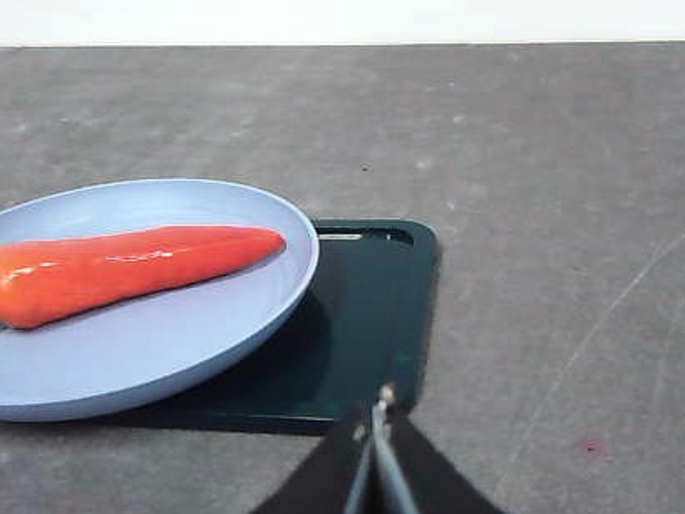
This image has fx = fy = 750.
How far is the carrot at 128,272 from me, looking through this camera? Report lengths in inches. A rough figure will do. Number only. 14
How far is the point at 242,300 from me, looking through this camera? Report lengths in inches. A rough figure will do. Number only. 14
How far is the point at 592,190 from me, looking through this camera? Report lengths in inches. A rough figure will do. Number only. 18
